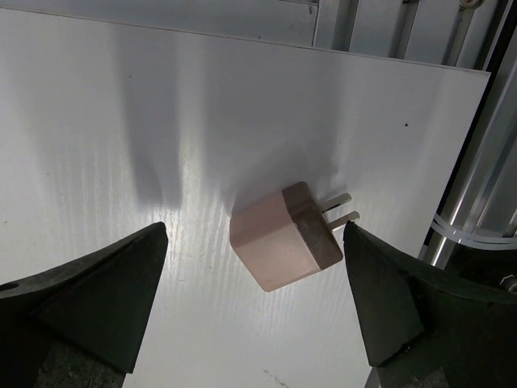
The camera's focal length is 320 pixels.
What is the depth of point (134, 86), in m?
0.137
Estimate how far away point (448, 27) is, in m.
0.156
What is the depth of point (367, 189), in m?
0.173
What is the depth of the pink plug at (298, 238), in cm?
16.2
